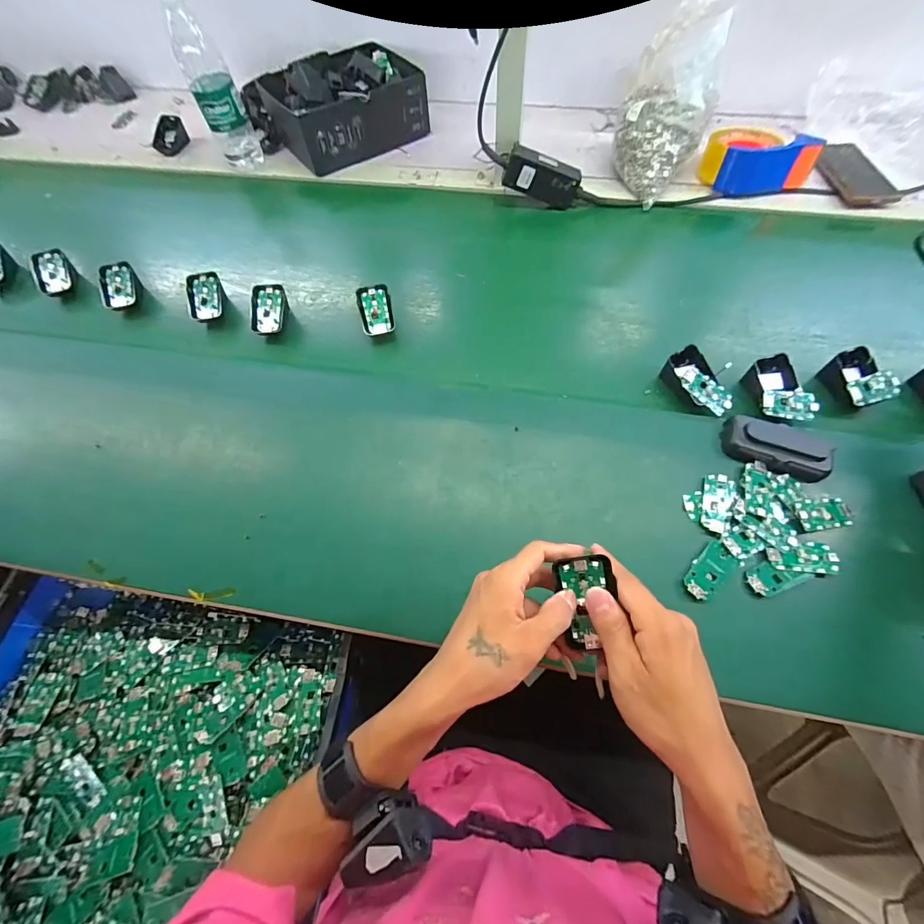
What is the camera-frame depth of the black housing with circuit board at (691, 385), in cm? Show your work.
Opposite edges: (674, 353), (721, 417)
Physical size across the line of sight ≈ 9.5 cm
Size in the image = √((721 - 674)² + (417 - 353)²) = 79 px
Focal length ≈ 420 px
Depth = focal length × physical size / size in the image = 420 × 9.5 / 79 = 50.5 cm
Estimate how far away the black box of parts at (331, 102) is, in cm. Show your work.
Opposite edges: (275, 131), (425, 76)
Physical size across the line of sight ≈ 28.6 cm
Size in the image = √((425 - 275)² + (131 - 76)²) = 160 px
Depth = focal length × physical size / size in the image = 420 × 28.6 / 160 = 75.1 cm
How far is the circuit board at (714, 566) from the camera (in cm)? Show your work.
Opposite edges: (728, 550), (687, 592)
Physical size across the line of sight ≈ 5.9 cm
Size in the image = √((728 - 687)² + (592 - 550)²) = 59 px
Depth = focal length × physical size / size in the image = 420 × 5.9 / 59 = 42.0 cm
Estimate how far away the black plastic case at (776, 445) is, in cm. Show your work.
Opposite edges: (721, 431), (833, 466)
Physical size across the line of sight ≈ 12.8 cm
Size in the image = √((833 - 721)² + (466 - 431)²) = 117 px
Depth = focal length × physical size / size in the image = 420 × 12.8 / 117 = 45.9 cm
